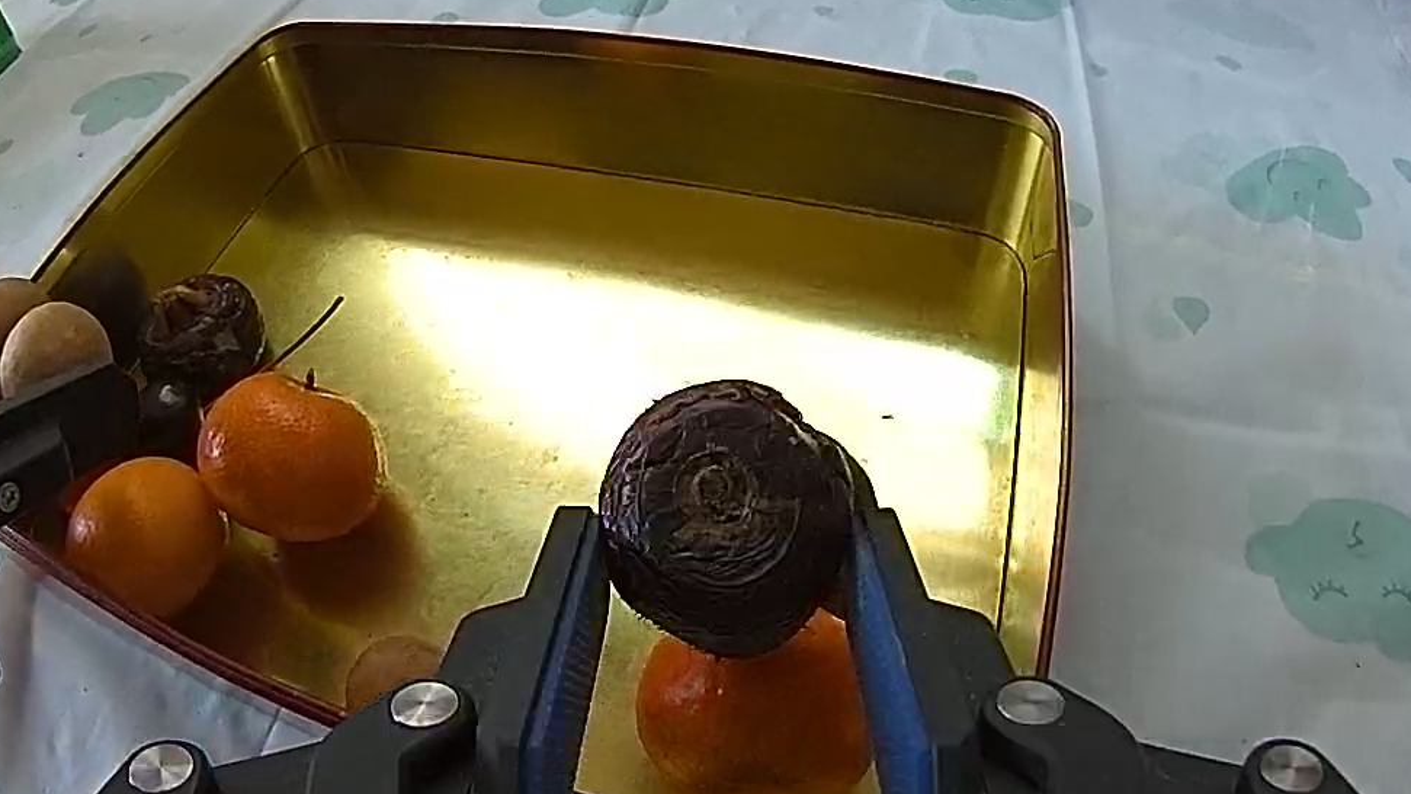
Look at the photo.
Question: Which way would a fan aimed from the dark shrivelled fruit at 724,502 at the orange at 288,457 push the air, left or right as seen by the camera?
(A) left
(B) right
Answer: A

Question: The orange at 288,457 gets reached by a sideways scan starting at the image centre if the scan goes which way, right or left?
(A) right
(B) left
Answer: B

Question: If the orange at 288,457 were perfectly sharp in this shot, would any blur on the dark shrivelled fruit at 724,502 come from it being behind the focus or in front of the focus?
(A) in front of the focus
(B) behind the focus
Answer: A

Question: If the camera's near clipping plane were pushed steadily outward, which of the orange at 288,457 or the dark shrivelled fruit at 724,502 would get clipped first?
(A) the orange
(B) the dark shrivelled fruit
Answer: B

